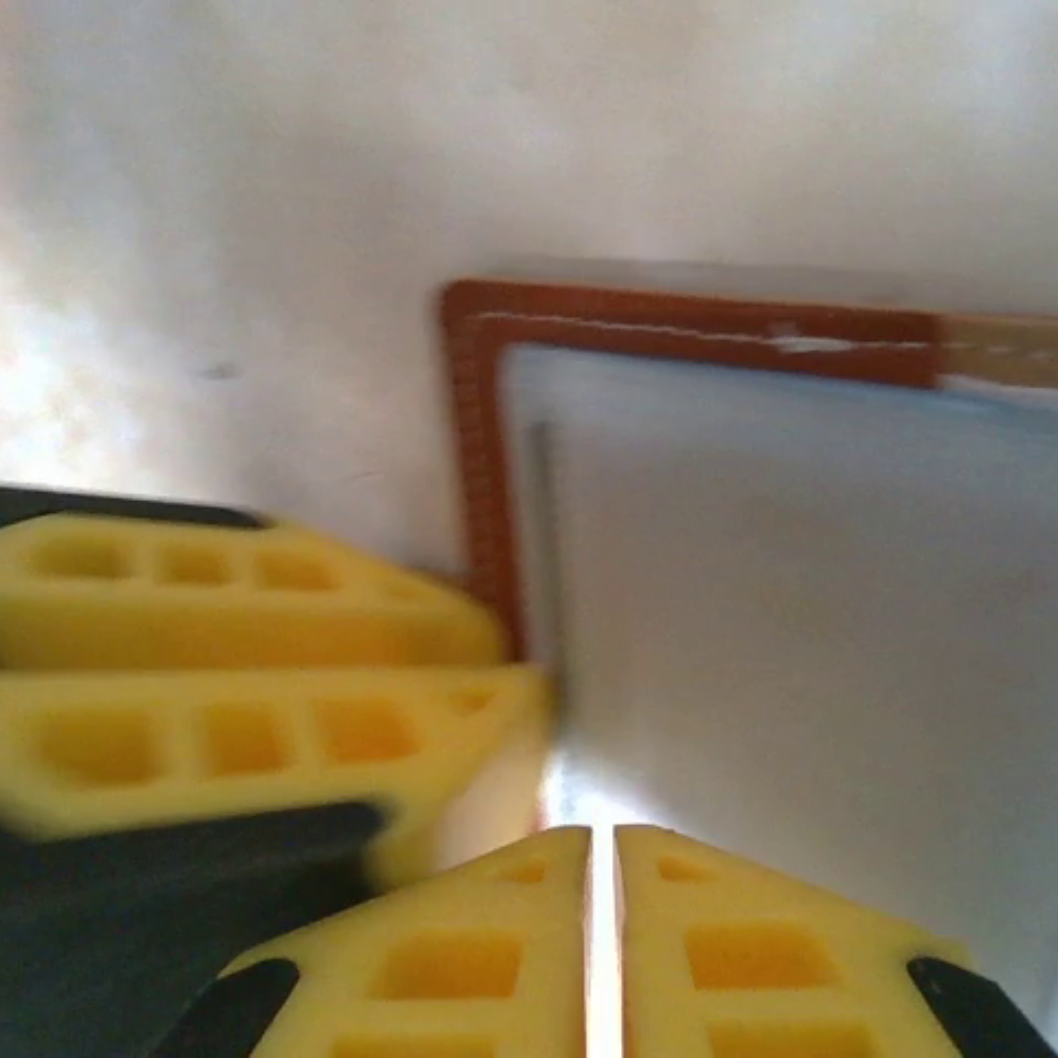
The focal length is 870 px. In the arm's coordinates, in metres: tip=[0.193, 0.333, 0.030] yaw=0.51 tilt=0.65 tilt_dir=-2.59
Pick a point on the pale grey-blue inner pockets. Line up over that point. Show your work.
Pale grey-blue inner pockets: pixel (843, 660)
Going straight down, the gripper lands at: (684, 782)
Error right in the picture: about 0.017 m
Error up in the picture: about 0.024 m
Picture right, in the arm's axes = (cos(yaw), sin(yaw)) = (cos(0.51), sin(0.51)) = (0.873, 0.488)
Picture up, in the arm's axes = (-sin(yaw), cos(yaw)) = (-0.488, 0.873)
Move = error right * picture right + error up * picture up = 0.017 * (0.873, 0.488) + 0.024 * (-0.488, 0.873) = (0.003, 0.029) m
New position = tip + move = (0.193, 0.333) + (0.003, 0.029) = (0.196, 0.362) m
Distance to move = sqrt(0.003^2 + 0.029^2) = 0.029 m
Lined up before the move (within 0.02 m)? 0.029 >= 0.02, so no
